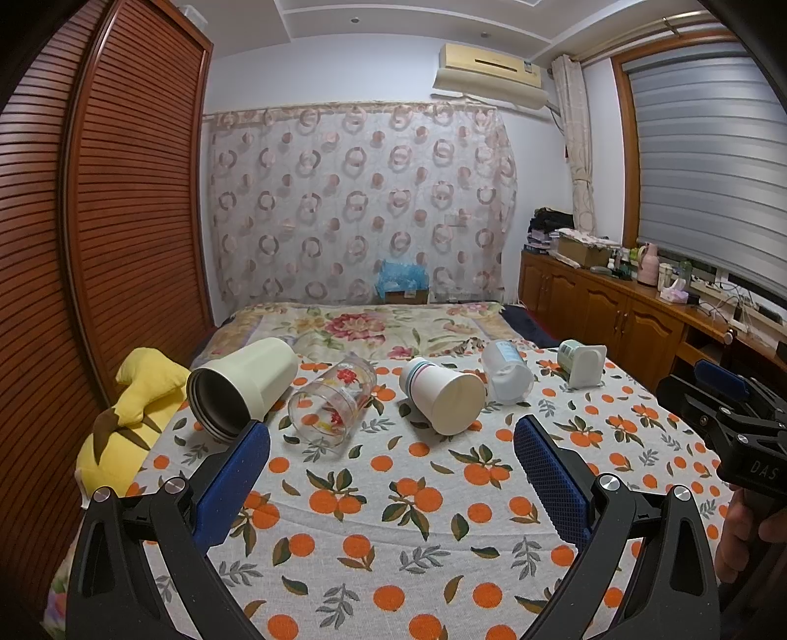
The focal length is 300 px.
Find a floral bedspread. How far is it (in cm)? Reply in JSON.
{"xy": [397, 332], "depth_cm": 126.7}
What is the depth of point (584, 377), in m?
0.376
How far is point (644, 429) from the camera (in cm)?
27.6
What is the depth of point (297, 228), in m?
2.005
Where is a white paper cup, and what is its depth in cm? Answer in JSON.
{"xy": [449, 396], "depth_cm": 28.9}
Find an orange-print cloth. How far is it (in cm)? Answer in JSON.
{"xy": [408, 532], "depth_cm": 20.0}
